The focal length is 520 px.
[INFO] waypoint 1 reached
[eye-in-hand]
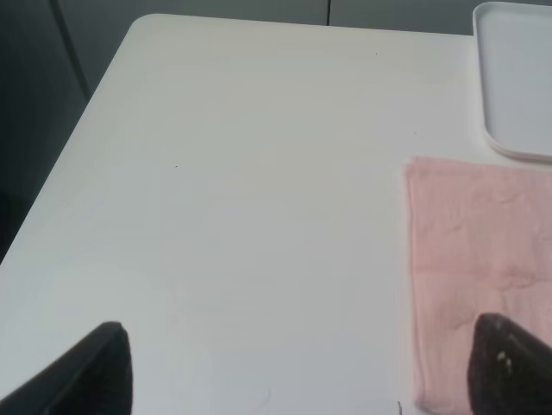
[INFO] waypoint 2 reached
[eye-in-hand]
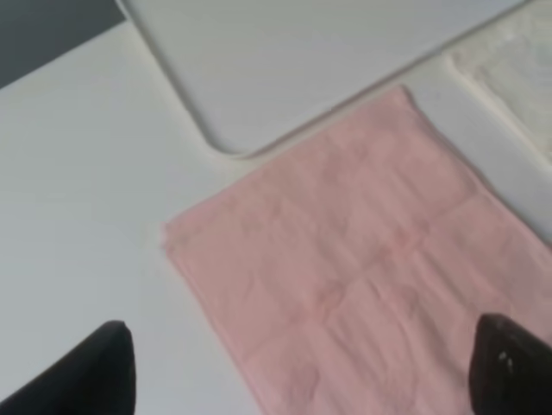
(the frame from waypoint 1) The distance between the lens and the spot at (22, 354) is 375 mm.
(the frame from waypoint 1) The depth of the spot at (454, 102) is 554 mm.
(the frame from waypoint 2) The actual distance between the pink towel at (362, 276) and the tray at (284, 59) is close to 215 mm.
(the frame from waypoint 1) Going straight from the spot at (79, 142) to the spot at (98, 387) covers 455 mm.
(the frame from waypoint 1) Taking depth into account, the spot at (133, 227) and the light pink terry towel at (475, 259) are 284 mm apart.
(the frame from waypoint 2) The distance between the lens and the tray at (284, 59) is 487 mm.
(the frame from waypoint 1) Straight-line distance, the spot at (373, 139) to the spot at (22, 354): 355 mm.
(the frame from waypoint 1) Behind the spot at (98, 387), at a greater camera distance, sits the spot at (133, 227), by 354 mm.
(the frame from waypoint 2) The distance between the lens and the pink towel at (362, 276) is 404 mm.
